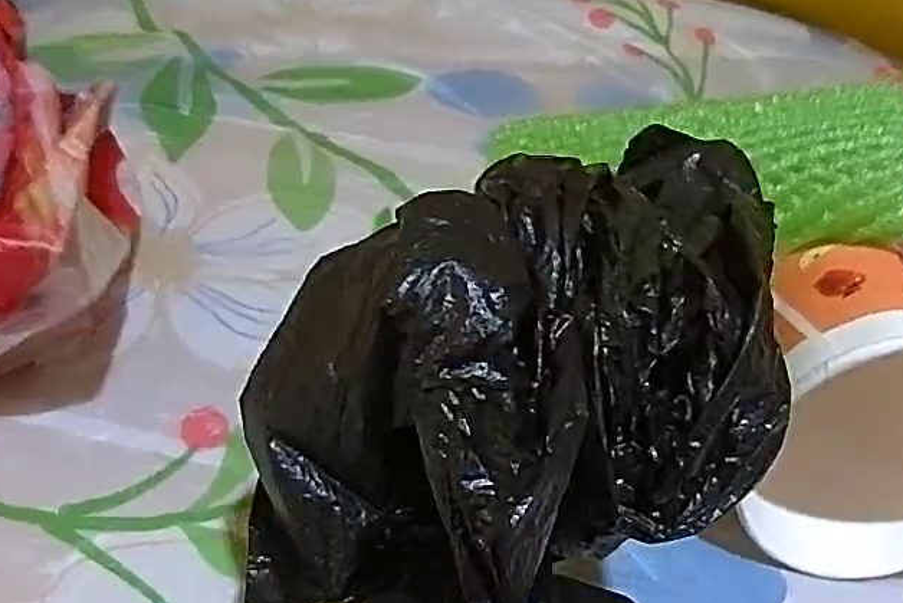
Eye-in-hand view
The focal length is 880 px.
How long is the black plastic bag in reality? Give it in cm. roughly 8.6 cm
Say the depth of the black plastic bag. Give it in cm. roughly 10.6 cm
Compared to 2 cm, is the black plastic bag wider? yes
